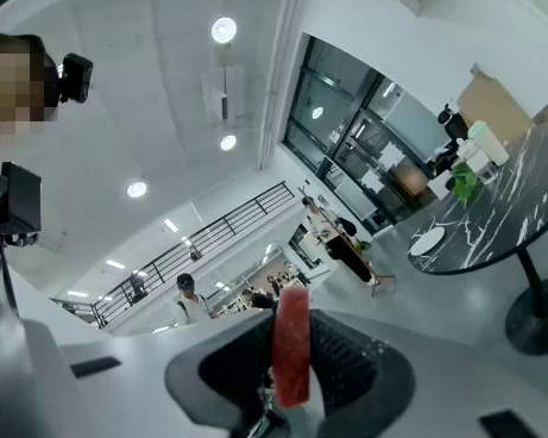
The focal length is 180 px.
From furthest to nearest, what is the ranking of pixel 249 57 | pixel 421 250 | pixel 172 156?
pixel 172 156, pixel 249 57, pixel 421 250

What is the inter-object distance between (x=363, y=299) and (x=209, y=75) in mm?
5469

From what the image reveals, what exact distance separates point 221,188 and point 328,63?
16.900 feet

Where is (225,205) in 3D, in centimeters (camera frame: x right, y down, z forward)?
(-171.0, -48.0, 624.3)

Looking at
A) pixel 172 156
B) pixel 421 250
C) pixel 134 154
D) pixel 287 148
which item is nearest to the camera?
pixel 421 250

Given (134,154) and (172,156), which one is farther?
(172,156)

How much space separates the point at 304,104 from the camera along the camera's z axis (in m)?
4.644

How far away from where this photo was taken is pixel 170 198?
6.210 metres

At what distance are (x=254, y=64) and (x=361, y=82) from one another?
2858mm

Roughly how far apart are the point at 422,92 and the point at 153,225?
8.358m

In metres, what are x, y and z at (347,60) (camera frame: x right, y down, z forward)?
(1.507, -3.451, 2.958)

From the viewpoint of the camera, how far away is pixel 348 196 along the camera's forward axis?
5.232 m

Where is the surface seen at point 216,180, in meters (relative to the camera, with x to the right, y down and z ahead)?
(-2.213, -1.492, 6.799)

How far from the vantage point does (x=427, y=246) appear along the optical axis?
0.527 m

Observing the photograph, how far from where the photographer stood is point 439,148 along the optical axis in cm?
238.5

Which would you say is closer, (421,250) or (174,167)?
(421,250)

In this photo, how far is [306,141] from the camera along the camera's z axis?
18.081 feet

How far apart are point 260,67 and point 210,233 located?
516.2cm

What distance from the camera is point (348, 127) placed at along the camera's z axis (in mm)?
3890

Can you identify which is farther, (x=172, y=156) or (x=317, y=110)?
(x=172, y=156)

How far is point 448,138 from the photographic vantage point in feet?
7.350

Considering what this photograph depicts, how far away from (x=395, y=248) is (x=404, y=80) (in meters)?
3.032

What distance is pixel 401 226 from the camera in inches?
145.97
